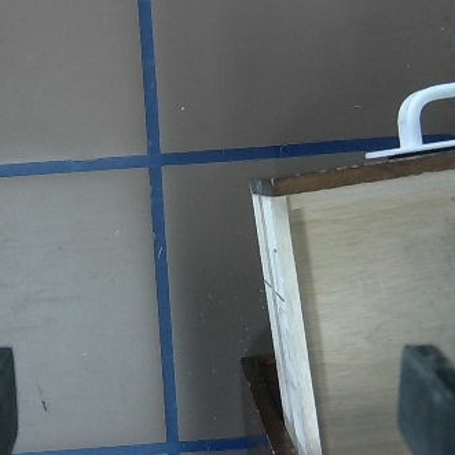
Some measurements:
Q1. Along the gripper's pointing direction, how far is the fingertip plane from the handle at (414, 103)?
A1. about 21.0 cm

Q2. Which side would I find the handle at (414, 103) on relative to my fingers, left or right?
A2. right

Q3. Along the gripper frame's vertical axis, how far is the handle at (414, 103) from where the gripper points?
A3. up 4.9 cm

